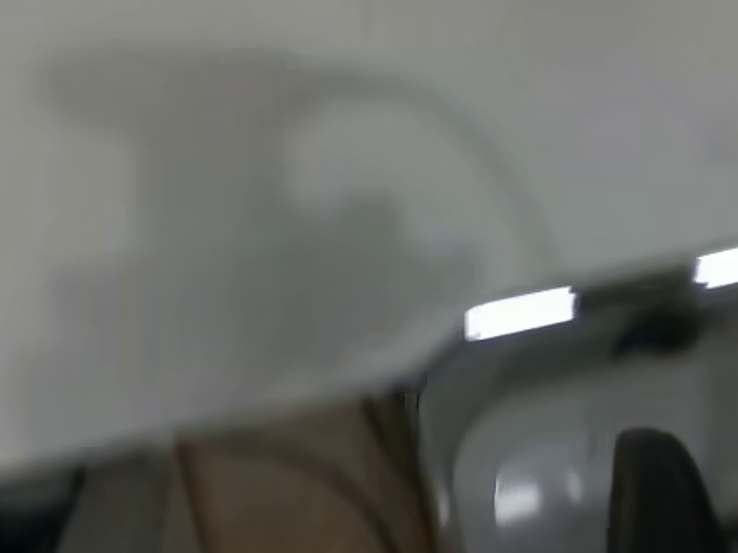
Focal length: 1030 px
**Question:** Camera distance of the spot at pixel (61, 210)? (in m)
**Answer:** 0.393 metres

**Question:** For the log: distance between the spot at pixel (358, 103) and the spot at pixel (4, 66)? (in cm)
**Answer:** 12.8 centimetres

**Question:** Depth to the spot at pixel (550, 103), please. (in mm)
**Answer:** 407 millimetres

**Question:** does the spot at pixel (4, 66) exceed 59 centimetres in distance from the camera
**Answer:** No

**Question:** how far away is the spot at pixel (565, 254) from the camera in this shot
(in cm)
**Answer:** 42.0 centimetres

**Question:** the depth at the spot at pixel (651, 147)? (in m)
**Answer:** 0.415 metres

